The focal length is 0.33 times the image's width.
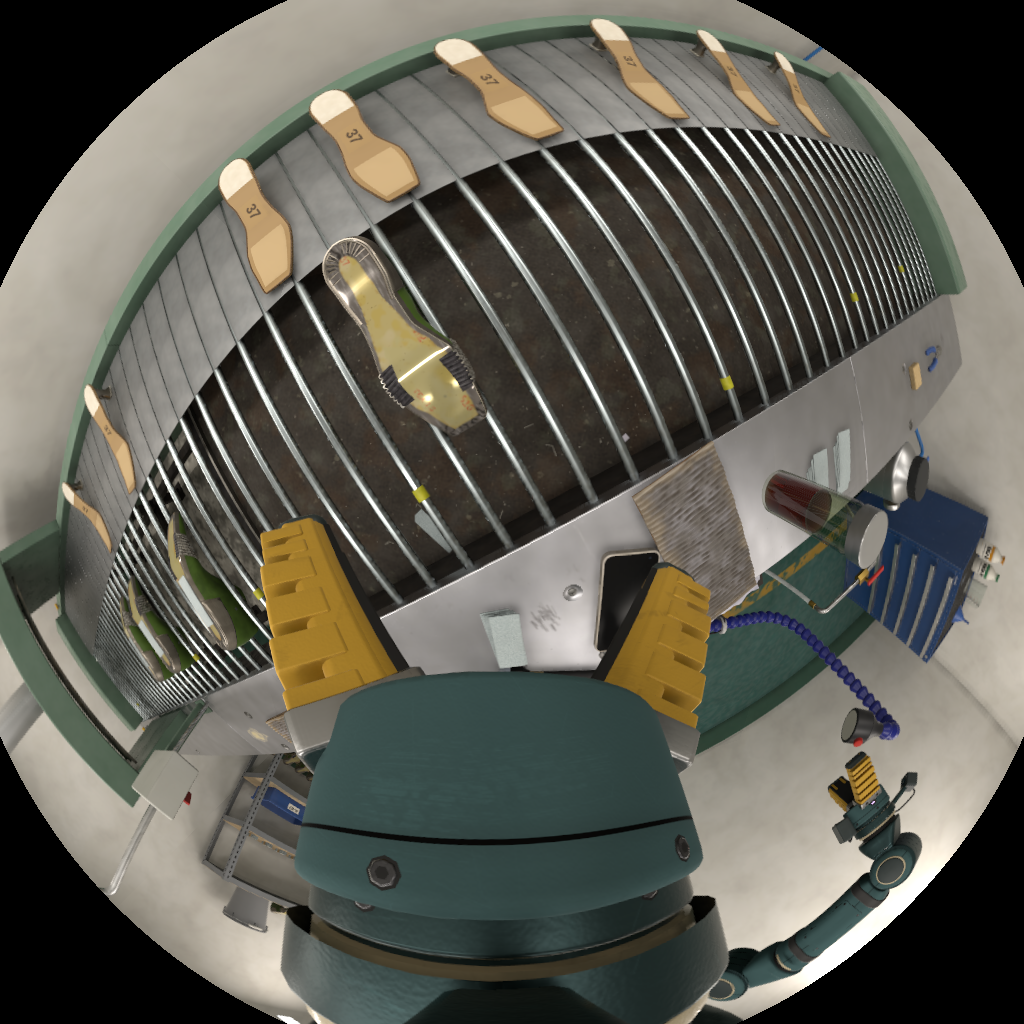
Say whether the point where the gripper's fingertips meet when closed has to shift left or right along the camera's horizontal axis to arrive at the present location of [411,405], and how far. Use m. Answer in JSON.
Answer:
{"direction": "left", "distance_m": 0.093}

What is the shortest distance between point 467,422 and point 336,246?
0.240m

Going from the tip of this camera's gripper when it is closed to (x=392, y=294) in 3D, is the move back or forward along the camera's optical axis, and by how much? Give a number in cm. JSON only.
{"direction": "forward", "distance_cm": 14.1}

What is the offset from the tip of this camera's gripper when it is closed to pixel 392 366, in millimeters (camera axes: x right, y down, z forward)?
(-107, -162, 171)

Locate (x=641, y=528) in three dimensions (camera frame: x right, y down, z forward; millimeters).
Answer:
(158, 20, 390)

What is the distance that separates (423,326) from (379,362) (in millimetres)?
55

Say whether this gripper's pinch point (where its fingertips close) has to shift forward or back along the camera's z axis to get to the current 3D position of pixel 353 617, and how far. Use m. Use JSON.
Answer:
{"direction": "back", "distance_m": 0.050}

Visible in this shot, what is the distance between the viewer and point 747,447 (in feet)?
1.175

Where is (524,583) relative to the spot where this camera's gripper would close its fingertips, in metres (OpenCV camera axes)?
(0.023, 0.065, 0.294)

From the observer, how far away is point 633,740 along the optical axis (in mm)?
37

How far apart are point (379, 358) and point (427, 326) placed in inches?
2.17

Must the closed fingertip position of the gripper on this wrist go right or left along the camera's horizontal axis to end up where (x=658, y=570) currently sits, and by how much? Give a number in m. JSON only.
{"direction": "right", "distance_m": 0.060}

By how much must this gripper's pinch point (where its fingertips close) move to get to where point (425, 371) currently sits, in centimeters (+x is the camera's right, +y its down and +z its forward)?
(-7.4, -15.5, 17.6)

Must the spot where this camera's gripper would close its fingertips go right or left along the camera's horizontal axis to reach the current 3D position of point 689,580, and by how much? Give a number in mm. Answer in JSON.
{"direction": "right", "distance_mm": 69}

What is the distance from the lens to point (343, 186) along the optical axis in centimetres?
24.2

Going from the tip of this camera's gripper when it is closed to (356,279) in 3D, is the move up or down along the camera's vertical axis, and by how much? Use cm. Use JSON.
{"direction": "up", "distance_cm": 24.8}

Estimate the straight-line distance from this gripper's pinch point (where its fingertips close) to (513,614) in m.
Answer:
0.314

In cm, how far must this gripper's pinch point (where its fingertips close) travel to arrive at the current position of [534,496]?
27.7

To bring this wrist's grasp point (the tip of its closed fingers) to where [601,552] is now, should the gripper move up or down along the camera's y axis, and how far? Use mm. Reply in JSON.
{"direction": "down", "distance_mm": 26}

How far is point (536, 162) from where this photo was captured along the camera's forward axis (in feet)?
1.045
